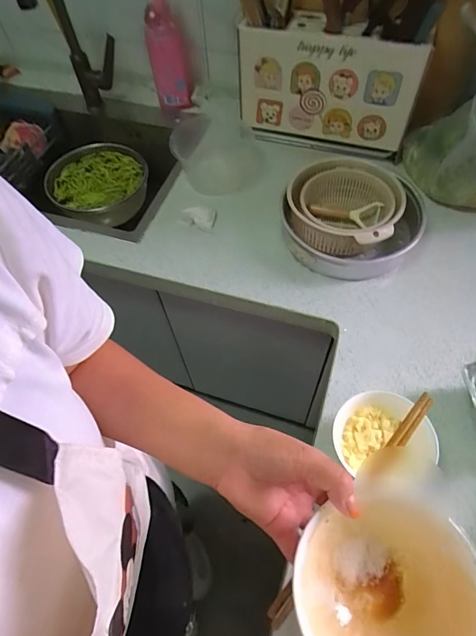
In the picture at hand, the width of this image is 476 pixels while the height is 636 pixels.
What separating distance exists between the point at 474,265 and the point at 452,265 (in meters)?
0.041

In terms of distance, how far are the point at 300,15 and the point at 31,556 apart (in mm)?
914

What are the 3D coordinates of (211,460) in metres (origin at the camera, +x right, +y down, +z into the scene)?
(-0.020, 0.108, 0.302)

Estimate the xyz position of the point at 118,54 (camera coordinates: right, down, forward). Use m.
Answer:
(-0.321, -0.706, 1.064)

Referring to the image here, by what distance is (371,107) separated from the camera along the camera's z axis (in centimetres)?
77.7

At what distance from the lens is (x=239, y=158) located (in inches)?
36.27

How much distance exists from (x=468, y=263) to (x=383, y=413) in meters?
0.366

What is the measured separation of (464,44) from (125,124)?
2.562 feet

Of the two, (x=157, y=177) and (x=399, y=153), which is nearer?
(x=399, y=153)

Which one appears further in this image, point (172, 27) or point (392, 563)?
point (172, 27)

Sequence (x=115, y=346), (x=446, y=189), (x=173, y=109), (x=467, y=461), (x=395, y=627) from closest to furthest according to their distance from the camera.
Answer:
1. (x=395, y=627)
2. (x=115, y=346)
3. (x=467, y=461)
4. (x=446, y=189)
5. (x=173, y=109)

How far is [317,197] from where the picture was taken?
2.728 feet

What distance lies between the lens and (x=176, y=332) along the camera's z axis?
861mm

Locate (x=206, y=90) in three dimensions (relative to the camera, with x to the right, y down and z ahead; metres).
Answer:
(-0.079, -0.577, 1.008)

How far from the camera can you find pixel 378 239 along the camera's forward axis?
26.64 inches

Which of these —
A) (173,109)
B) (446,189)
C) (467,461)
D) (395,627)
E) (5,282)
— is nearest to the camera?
(5,282)

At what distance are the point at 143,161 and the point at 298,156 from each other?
40.6cm

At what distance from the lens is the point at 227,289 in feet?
2.346

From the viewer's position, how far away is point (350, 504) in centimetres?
27.4

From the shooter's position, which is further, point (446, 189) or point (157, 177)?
point (157, 177)

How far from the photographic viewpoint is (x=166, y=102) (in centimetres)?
101.1

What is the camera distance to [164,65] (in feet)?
3.028

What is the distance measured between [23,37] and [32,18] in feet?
0.285
